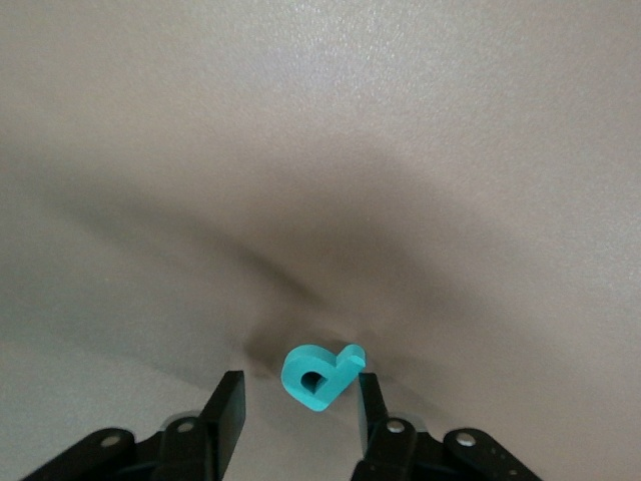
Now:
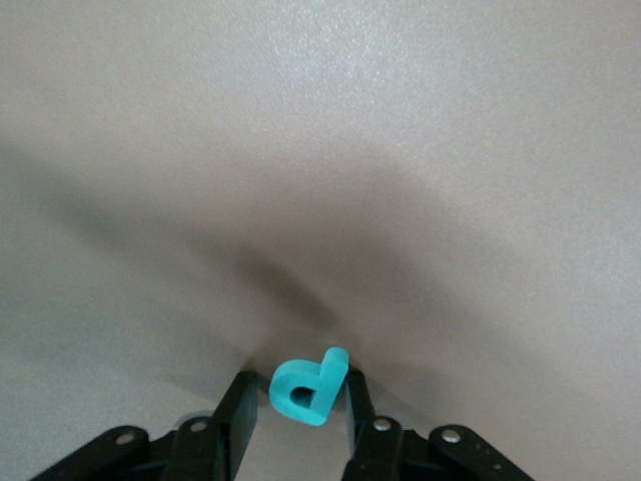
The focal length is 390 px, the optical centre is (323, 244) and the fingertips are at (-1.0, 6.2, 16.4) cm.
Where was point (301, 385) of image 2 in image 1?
[311, 367]
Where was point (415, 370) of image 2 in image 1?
[422, 362]
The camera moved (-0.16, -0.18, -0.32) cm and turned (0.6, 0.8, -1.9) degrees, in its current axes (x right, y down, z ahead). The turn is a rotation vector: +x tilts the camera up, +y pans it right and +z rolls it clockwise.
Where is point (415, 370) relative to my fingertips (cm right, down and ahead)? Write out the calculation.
Same point in image 1: (422, 362)
Lens distortion: small
Corrected for the turn = (422, 362) rotated by (-0.6, -0.8, 1.9) degrees = (413, 369)
Disparity in x = 413 − 415 = -2 px, too small to triangulate
Estimated depth ≈ 15.0 cm
Right of the camera = (x − centre x) × depth ÷ focal length = (415 − 323) × 15.0 ÷ 390 = 3.5 cm
Down from the camera = (y − centre y) × depth ÷ focal length = (370 − 244) × 15.0 ÷ 390 = 4.8 cm
Offset = (right, down, depth) − fingertips = (3.5, 4.8, 15.0) − (-1.0, 6.2, 16.4) = (4.5, -1.4, -1.4) cm
Would the fingertips close on that exact spot? maybe
